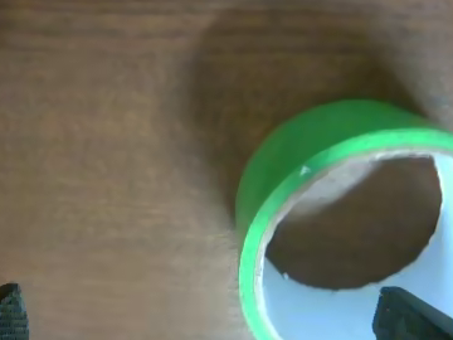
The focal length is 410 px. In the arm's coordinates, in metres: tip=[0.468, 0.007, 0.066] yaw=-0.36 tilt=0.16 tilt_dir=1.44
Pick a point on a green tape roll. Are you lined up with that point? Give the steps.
Green tape roll: at (390, 238)
Spot straight below the gripper: (211, 190)
Offset right in the image ~ 0.075 m
Offset up in the image ~ -0.020 m
Image right, in the arm's axes = (cos(yaw), sin(yaw)) = (cos(-0.36), sin(-0.36)) = (0.936, -0.352)
Image up, in the arm's axes = (-sin(yaw), cos(yaw)) = (0.352, 0.936)
Move = offset right * image right + offset up * image up = 0.075 * (0.936, -0.352) + (-0.020) * (0.352, 0.936) = (0.063, -0.045) m
Target = tip + move = (0.468, 0.007) + (0.063, -0.045) = (0.531, -0.038) m
Distance to move = sqrt(0.063**2 + (-0.045)**2) = 0.077 m
Lined up (within 0.02 m)? 0.077 >= 0.02, so no
